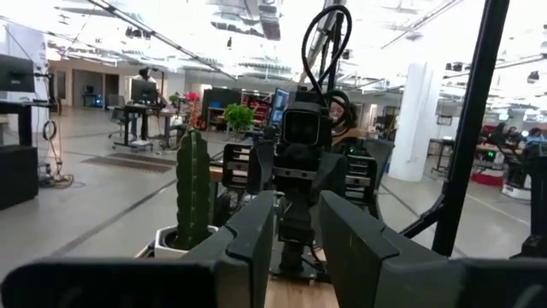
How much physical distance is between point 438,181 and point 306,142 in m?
6.347

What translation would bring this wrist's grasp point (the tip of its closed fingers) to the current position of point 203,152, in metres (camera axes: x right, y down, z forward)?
(-0.155, -0.026, 0.450)

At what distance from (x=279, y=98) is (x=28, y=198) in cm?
294.1

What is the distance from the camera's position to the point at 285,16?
4.257 m

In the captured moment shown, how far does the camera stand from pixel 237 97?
5.618m

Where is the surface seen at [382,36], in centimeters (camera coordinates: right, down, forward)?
(190.5, -213.0, 488.7)

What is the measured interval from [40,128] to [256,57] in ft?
11.716

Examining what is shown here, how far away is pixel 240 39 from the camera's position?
5243 mm

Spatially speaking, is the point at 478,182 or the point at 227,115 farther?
the point at 478,182

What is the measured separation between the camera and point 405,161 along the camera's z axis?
5.154 metres

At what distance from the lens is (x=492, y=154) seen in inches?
230.40

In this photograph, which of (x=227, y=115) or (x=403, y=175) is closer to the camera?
(x=227, y=115)

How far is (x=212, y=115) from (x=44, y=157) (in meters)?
2.918

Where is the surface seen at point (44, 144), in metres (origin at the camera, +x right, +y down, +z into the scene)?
(-3.104, -0.163, 3.673)

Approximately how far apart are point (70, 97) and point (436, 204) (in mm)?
6838

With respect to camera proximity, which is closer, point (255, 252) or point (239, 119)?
point (255, 252)

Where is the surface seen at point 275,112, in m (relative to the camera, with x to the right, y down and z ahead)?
(0.004, -0.491, 3.116)

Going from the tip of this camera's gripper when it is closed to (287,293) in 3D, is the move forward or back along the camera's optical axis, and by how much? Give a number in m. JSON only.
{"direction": "forward", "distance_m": 0.529}

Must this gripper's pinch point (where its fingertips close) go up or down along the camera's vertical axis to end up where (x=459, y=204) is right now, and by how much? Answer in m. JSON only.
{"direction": "down", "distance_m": 0.092}

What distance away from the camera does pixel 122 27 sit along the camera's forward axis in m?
5.232

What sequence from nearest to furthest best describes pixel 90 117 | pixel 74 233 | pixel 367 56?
pixel 74 233 → pixel 367 56 → pixel 90 117

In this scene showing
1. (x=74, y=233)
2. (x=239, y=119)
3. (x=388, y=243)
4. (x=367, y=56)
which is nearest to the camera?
(x=388, y=243)

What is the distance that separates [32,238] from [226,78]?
412.2 centimetres

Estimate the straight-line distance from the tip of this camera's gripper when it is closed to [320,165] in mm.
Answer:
204

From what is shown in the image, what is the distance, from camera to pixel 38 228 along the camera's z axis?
242.4cm

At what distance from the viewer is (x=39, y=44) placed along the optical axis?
13.327 ft

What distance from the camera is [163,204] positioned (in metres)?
3.243
